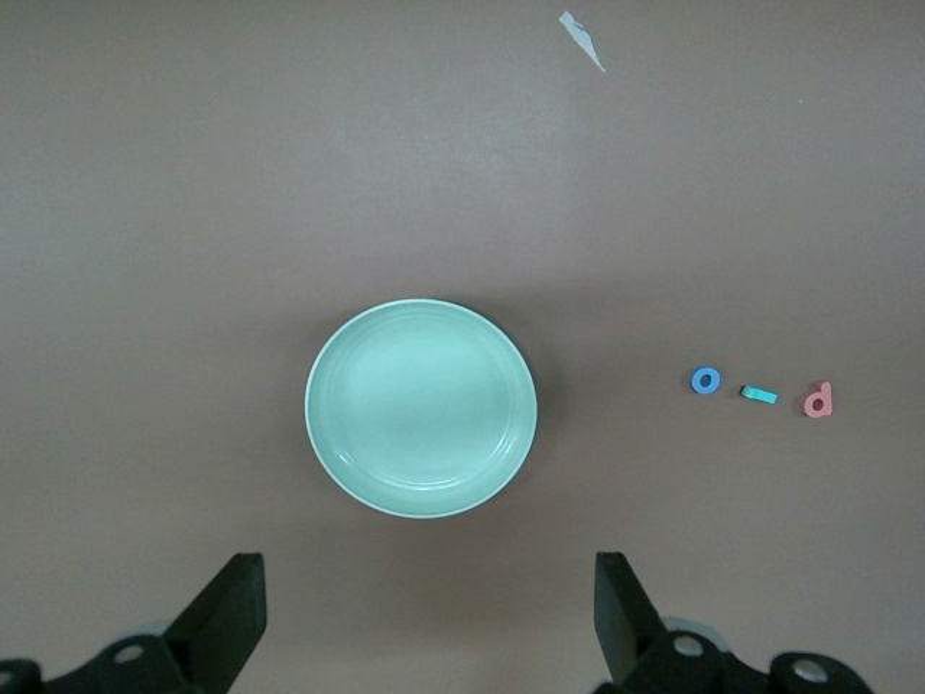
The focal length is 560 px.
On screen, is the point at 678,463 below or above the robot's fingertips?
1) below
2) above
2
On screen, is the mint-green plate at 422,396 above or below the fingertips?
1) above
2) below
1
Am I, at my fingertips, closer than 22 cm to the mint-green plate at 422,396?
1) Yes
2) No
2
